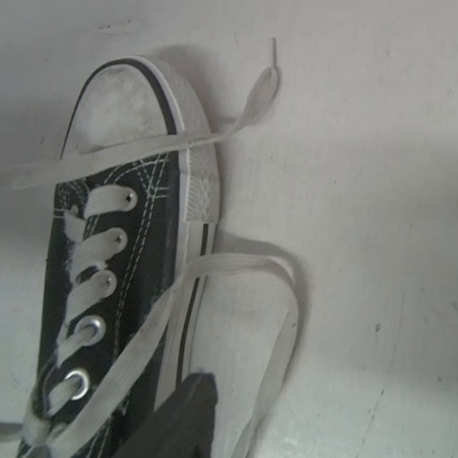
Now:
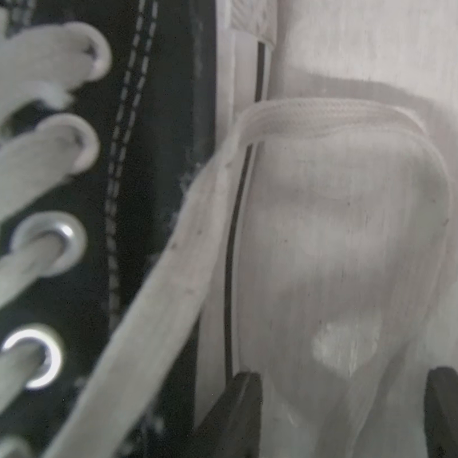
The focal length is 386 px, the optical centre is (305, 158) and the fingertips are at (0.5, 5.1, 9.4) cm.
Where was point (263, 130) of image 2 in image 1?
[202, 271]
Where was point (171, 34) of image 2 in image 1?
[156, 226]
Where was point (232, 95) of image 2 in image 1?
[186, 253]
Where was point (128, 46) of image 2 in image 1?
[136, 233]
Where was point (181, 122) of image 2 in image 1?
[157, 270]
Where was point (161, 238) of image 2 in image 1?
[137, 327]
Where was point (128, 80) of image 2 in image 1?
[134, 249]
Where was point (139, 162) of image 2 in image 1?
[134, 290]
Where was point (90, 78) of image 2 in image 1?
[117, 252]
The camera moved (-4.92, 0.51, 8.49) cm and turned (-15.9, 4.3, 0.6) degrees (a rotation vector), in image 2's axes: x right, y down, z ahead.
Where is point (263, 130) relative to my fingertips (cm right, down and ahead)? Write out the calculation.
Same point in image 1: (202, 271)
Lens distortion: small
With the camera's turn undone = (202, 271) rotated by (15.9, -4.3, -0.6) degrees = (176, 163)
Disparity in x = 176 - 263 = -87 px
Pixels from centre = 176 - 305 = -129 px
Depth = (focal length * move right - pixels from centre * move ahead) / disparity = (386 * (-4.92) - (-129) * 8.49) / (-87) = (-1899.12 - (-1095.21)) / (-87) = -803.91 / (-87) = 9.2 cm
Right of the camera = (x - centre x) * depth / focal length = (263 - 305) * 9.2 / 386 = -1.0 cm
Down from the camera = (y - centre y) * depth / focal length = (130 - 158) * 9.2 / 386 = -0.7 cm
Offset = (right, down, depth) - fingertips = (-1.0, -0.7, 9.2) - (0.5, 5.1, 9.4) = (-1.5, -5.8, -0.2) cm
Between the fingers? no
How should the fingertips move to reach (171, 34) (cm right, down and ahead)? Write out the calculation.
Same point in image 1: (156, 226)
Lens distortion: small, but non-square pixels can throw off triangulation
Estimated depth: about 8.2 cm
Right of the camera = (x - centre x) * depth / focal length = (171 - 305) * 8.2 / 386 = -2.8 cm
Down from the camera = (y - centre y) * depth / focal length = (34 - 158) * 8.2 / 386 = -2.6 cm
Offset = (right, down, depth) - fingertips = (-2.8, -2.6, 8.2) - (0.5, 5.1, 9.4) = (-3.3, -7.7, -1.2) cm
Between the fingers? no
